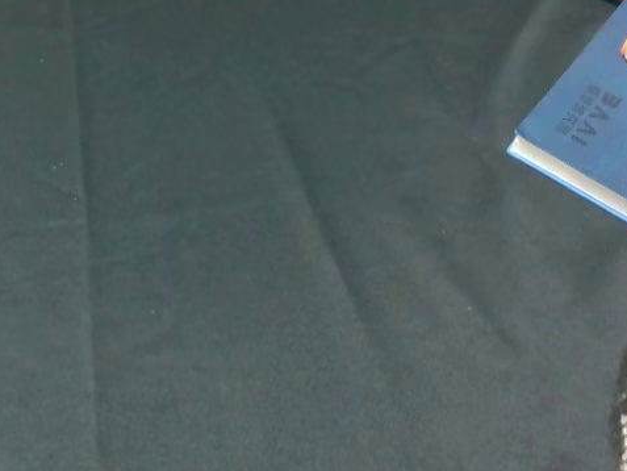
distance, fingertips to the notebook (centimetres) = 35.8
